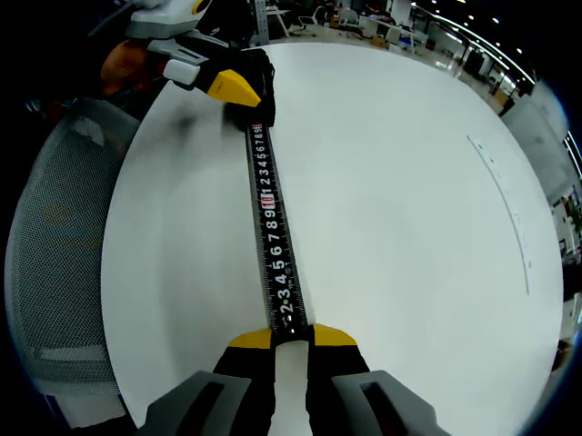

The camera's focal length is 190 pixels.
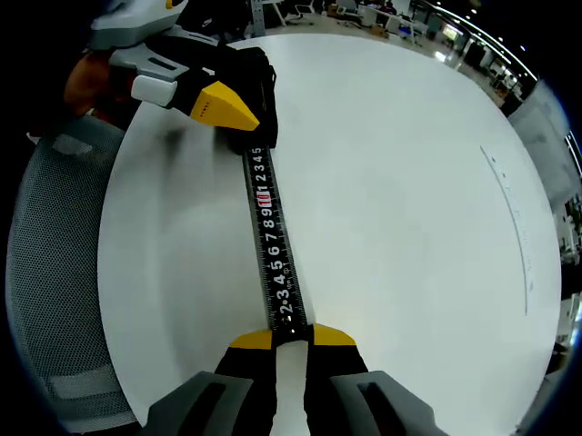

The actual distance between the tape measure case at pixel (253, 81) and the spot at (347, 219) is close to 5.2 inches.
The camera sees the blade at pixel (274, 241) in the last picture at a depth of 4.9 inches.
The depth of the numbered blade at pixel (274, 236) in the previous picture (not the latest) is 5.0 inches.
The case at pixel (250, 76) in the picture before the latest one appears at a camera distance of 5.6 inches.
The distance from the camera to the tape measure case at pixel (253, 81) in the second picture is 4.4 inches.
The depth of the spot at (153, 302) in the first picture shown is 5.0 inches.
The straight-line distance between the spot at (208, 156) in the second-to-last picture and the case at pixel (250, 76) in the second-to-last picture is 3.8 inches.
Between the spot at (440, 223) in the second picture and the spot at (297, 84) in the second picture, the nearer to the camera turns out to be the spot at (440, 223) in the second picture.
